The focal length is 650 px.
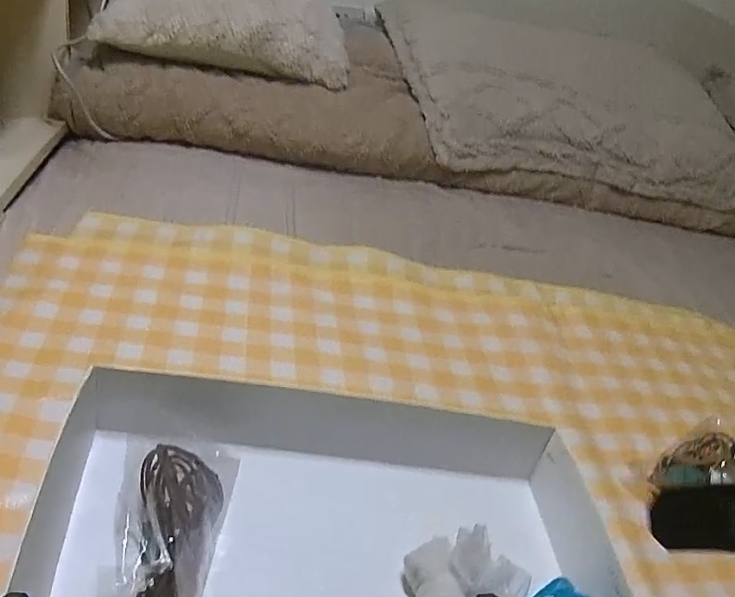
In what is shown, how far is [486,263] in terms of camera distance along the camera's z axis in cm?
73.3

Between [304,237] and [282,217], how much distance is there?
0.052 metres

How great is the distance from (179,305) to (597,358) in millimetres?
394

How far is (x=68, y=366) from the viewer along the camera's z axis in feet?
1.386

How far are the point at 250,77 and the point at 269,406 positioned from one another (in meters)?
0.635

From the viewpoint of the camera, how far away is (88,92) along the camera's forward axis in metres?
0.801

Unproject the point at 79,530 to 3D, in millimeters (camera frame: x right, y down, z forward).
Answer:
(-155, 122, 305)

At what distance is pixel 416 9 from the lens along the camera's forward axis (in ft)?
3.497

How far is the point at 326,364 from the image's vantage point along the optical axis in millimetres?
505

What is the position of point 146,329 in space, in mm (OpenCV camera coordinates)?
(-172, 21, 484)

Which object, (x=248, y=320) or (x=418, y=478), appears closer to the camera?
(x=418, y=478)

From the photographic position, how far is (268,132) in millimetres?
856

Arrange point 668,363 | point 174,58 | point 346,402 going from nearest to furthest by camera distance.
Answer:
point 346,402
point 668,363
point 174,58

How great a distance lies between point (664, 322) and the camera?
2.293 feet

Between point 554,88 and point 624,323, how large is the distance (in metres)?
0.488

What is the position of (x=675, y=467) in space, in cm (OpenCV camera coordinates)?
(25.2, 11.9, 46.4)

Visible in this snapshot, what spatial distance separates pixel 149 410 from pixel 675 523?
31.4 centimetres

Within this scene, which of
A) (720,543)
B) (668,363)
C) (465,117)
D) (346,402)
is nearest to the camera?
(720,543)

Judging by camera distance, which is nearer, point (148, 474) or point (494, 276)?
point (148, 474)

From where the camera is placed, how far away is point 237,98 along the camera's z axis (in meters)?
0.853

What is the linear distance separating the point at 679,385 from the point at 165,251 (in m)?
0.521

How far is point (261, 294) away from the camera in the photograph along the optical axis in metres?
0.566

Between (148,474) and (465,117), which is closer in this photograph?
(148,474)
